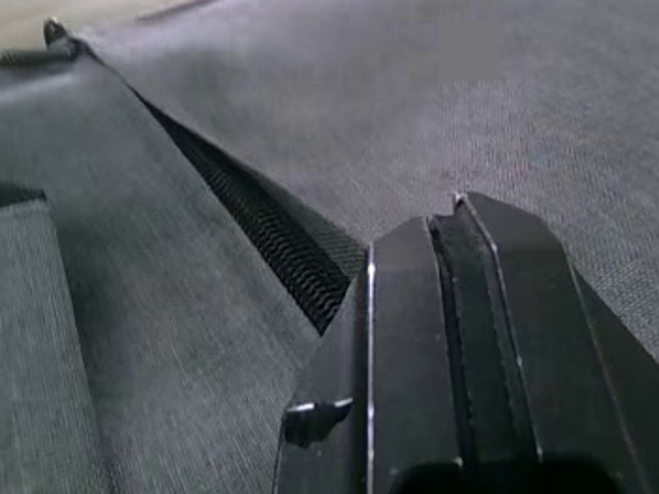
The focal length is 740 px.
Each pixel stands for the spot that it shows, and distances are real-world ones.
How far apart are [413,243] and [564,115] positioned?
0.074m

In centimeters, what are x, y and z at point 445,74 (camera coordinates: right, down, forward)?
(2.5, -3.8, 15.6)

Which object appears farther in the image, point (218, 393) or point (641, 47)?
point (641, 47)

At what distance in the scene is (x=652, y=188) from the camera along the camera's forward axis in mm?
121

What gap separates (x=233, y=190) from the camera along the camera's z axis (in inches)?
5.57

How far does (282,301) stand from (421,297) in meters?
0.049

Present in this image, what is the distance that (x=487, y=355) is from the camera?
6.4 centimetres

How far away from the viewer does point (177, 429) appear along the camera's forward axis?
104 mm

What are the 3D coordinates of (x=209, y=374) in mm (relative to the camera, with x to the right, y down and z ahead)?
(-17, 18, 110)

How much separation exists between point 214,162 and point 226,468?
2.76 inches

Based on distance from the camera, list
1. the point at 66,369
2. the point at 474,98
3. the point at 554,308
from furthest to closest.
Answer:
1. the point at 474,98
2. the point at 66,369
3. the point at 554,308

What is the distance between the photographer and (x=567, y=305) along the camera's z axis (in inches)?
2.60

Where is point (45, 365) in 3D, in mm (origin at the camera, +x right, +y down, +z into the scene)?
(-38, 16, 104)

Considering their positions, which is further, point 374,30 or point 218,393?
point 374,30

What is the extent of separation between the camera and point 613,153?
0.128 metres

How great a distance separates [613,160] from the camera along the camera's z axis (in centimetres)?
12.7

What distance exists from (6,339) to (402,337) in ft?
0.214

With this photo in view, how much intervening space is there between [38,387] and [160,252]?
0.037 meters

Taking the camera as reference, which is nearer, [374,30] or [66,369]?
[66,369]

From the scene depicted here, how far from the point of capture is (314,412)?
6.4cm

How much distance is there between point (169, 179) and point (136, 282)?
2.8 cm

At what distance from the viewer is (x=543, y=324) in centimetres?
6.5

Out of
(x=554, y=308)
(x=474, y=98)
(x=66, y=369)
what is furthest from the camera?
(x=474, y=98)
